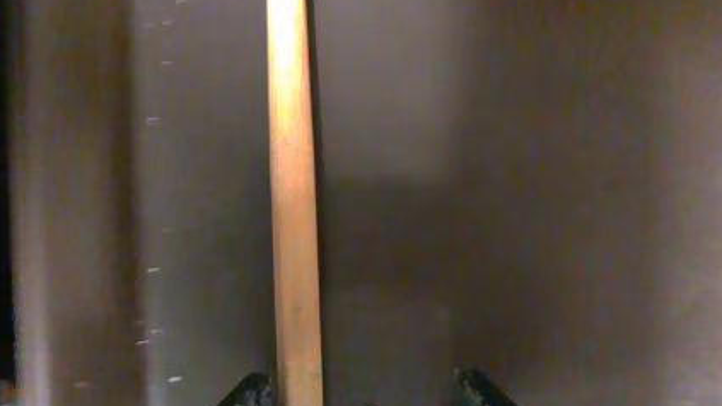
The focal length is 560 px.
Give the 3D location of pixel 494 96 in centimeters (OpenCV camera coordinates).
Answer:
(2.3, -1.8, 9.6)

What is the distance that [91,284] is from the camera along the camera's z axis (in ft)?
0.32

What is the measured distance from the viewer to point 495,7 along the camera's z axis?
3.78 inches

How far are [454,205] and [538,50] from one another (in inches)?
1.19

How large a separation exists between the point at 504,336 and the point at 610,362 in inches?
0.72

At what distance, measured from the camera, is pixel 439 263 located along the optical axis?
0.320 feet

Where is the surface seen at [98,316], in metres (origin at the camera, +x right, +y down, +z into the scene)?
(-0.046, 0.020, 0.097)

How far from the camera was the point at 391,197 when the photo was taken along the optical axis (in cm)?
9.8

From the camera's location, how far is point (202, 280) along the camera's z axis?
10.2 centimetres

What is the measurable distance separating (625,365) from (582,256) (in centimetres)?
2.0

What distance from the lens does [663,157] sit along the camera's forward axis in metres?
0.09

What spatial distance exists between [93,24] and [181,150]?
2.7 centimetres

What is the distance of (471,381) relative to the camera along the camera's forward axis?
3.46 inches

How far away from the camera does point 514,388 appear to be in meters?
0.10

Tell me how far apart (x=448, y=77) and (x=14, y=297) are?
0.269 feet

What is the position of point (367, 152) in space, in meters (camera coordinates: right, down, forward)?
(0.001, -0.009, 0.098)

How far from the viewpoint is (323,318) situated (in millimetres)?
100

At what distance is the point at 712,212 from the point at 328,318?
0.07 metres
